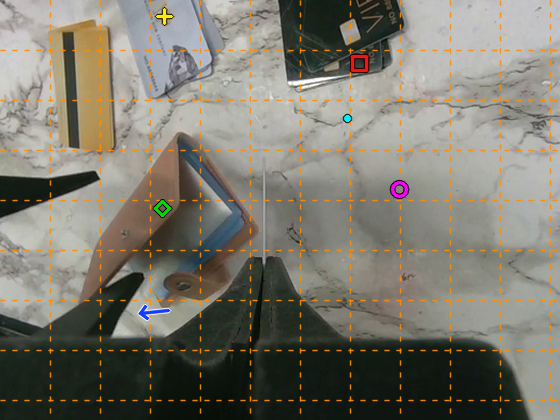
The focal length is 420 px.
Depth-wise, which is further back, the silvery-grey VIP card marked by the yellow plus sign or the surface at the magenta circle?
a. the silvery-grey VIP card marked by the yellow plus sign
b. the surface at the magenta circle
a. the silvery-grey VIP card marked by the yellow plus sign
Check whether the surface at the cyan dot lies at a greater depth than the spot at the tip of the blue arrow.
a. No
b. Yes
a. No
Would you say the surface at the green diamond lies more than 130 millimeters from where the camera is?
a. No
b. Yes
b. Yes
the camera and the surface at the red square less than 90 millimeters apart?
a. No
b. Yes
a. No
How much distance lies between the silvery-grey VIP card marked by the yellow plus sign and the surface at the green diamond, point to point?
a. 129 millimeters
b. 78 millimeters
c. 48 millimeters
a. 129 millimeters
